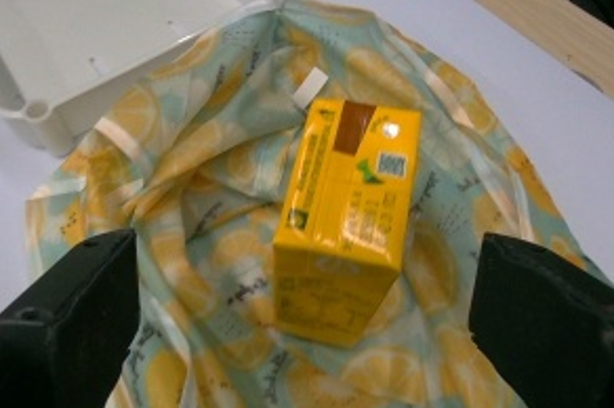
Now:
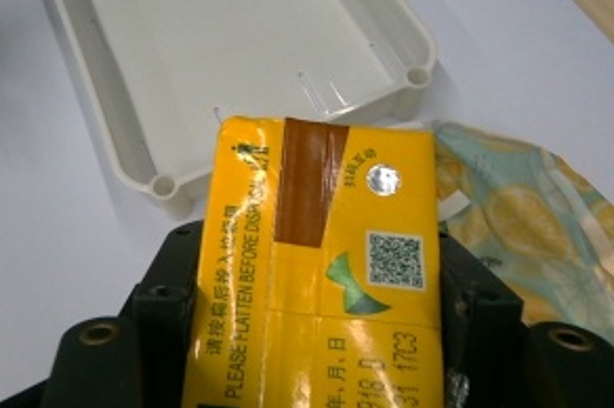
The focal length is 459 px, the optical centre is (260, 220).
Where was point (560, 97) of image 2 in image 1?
[399, 12]
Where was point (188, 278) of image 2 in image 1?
on the gripper
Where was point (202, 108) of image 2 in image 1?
[77, 61]
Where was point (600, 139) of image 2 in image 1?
[437, 37]
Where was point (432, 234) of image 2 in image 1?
moved
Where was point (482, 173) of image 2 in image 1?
[330, 43]
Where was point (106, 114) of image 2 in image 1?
out of view
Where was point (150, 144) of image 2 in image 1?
[26, 97]
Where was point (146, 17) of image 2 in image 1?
out of view
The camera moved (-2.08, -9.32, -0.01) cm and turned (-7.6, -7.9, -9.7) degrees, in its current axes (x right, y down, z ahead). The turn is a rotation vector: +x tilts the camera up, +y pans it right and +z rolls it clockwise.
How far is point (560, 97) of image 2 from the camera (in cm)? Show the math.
Same point in image 1: (399, 12)
Lens distortion: small
With the camera's turn undone = (399, 12) rotated by (7.6, 7.9, 9.7) degrees = (529, -46)
Shift in y = -46 - 97 = -143 px
Pixels from centre = -46 - 220 = -266 px
Depth = (focal length * move down - pixels from centre * move ahead) / shift = (459 * (-9.32) - (-266) * (-0.01)) / (-143) = (-4277.88 - 2.66) / (-143) = -4280.54 / (-143) = 29.9 cm
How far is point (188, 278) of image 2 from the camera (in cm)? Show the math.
Same point in image 1: it moves with the camera, so can't triangulate
Depth by eye: about 7.7 cm
